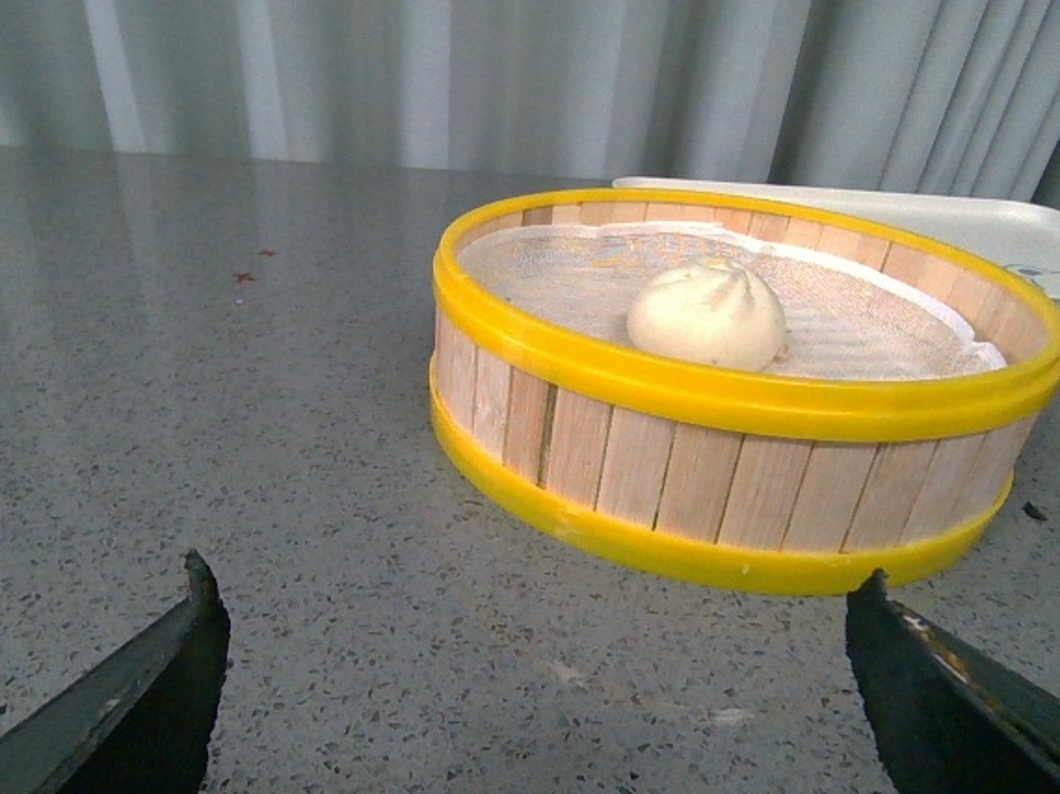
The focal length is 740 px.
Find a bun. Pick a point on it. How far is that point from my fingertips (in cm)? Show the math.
Where the fingertips would meet: at (529, 613), depth ≈ 10.2 cm
Bun: at (707, 313), depth ≈ 26.3 cm
Ahead = object depth − fingertip depth = 26.3 − 10.2 = 16.1 cm
Right of the fingertips ≈ 7.8 cm
Down from the fingertips ≈ -7.2 cm
Straight-line distance = √(ahead² + right² + down²) = √(16.1² + 7.8² + (-7.2)²) = 19.3 cm
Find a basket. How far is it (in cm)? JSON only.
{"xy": [744, 475], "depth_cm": 19.9}
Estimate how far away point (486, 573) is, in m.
0.219
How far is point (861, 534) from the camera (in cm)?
20.9
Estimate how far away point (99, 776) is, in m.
0.070
